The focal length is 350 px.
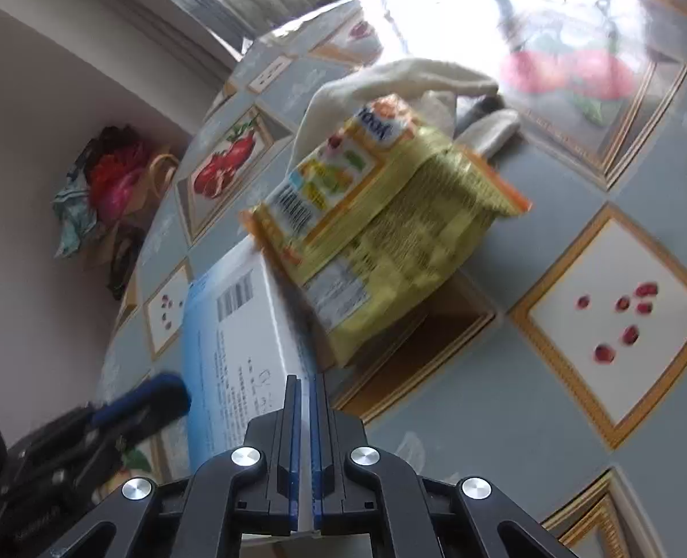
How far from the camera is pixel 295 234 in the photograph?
144 millimetres

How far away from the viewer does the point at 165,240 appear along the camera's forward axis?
0.306m

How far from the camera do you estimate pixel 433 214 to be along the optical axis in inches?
4.83

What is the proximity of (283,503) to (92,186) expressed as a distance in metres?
1.207

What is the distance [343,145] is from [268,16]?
2.325m

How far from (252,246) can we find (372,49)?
0.211m

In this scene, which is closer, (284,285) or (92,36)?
(284,285)

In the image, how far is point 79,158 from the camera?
0.911 m

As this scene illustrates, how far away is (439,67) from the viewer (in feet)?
0.523

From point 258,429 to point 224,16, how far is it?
67.70 inches

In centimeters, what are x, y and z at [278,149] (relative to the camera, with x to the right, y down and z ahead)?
(-4.8, -10.1, 25.8)

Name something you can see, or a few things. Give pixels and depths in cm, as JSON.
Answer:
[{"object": "white cloth", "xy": [411, 78], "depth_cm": 15.7}, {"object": "yellow snack packet", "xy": [372, 222], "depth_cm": 13.5}]

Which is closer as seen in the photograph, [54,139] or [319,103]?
[319,103]

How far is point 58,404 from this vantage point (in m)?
0.916

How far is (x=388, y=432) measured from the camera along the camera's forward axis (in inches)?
4.92

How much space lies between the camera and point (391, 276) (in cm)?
12.9

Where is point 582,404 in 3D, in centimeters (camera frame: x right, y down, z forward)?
(8.0, 3.9, 9.1)

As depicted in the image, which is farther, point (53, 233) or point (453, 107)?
point (53, 233)
